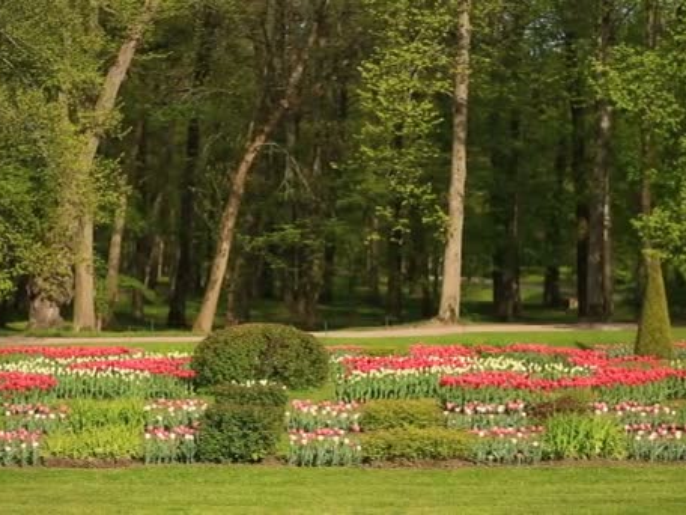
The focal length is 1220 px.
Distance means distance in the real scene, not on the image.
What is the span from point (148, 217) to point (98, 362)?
2376cm

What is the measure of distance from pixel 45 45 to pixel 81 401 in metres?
12.5

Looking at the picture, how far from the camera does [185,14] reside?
35.8m

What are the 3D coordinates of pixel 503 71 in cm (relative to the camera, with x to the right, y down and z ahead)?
(513, -595, 3908)

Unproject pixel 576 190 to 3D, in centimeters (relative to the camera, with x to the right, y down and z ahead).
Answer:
(813, -233, 4242)

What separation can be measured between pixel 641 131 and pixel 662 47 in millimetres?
2440

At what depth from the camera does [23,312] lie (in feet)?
155

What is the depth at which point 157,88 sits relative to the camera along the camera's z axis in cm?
3944

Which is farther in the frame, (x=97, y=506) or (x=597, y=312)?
(x=597, y=312)

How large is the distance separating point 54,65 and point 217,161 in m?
17.9

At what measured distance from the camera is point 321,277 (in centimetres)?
4139

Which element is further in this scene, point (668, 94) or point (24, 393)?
point (668, 94)

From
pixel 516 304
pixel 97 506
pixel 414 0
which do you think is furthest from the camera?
pixel 516 304

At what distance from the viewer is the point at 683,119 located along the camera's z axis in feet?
107

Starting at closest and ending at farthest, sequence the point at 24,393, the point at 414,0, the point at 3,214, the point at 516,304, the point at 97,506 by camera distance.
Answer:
the point at 97,506 → the point at 24,393 → the point at 3,214 → the point at 414,0 → the point at 516,304

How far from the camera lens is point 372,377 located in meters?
17.9

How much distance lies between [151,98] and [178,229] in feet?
20.5

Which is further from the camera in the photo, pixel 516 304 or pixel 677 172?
pixel 516 304

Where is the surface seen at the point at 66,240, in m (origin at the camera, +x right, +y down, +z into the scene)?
(-6.51, -0.41, 28.94)

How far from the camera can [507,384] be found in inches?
634

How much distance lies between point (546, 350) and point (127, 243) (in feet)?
117

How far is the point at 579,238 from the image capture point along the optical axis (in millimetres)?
42695

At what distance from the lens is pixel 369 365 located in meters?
19.6
